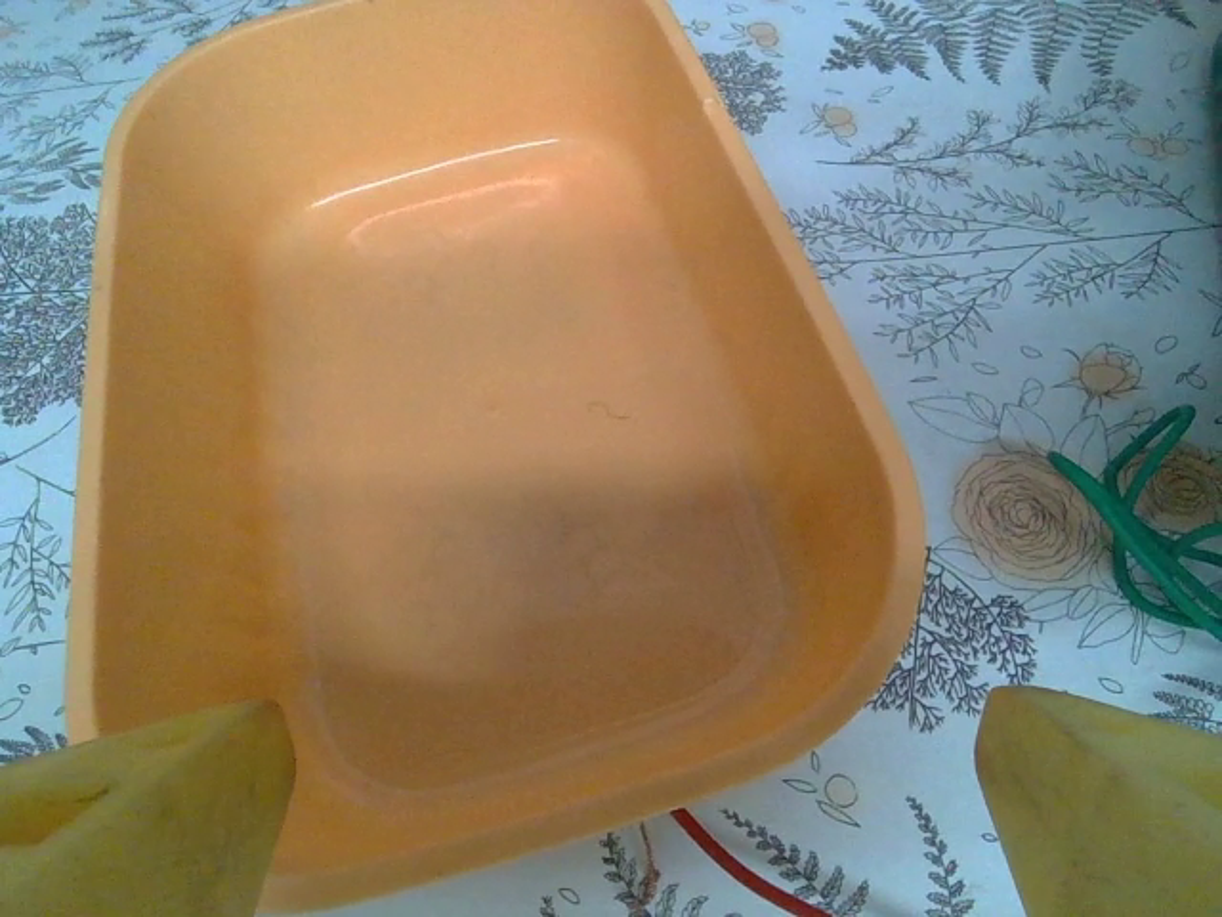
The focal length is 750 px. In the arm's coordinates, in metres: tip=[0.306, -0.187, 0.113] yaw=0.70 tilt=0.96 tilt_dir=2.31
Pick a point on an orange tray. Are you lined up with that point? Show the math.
Orange tray: pixel (493, 459)
Going straight down, the gripper lands at: (641, 765)
Error right in the picture ≈ -0.044 m
Error up in the picture ≈ 0.092 m
Picture right, in the arm's axes = (cos(yaw), sin(yaw)) = (cos(0.70), sin(0.70)) = (0.765, 0.644)
Picture up, in the arm's axes = (-sin(yaw), cos(yaw)) = (-0.644, 0.765)
Move = error right × picture right + error up × picture up = -0.044 × (0.765, 0.644) + 0.092 × (-0.644, 0.765) = (-0.093, 0.042) m
New position = tip + move = (0.306, -0.187) + (-0.093, 0.042) = (0.213, -0.145) m
Length of the move = √((-0.093)² + 0.042²) = 0.102 m
Lined up (within 0.02 m)? 0.102 ≥ 0.02, so no
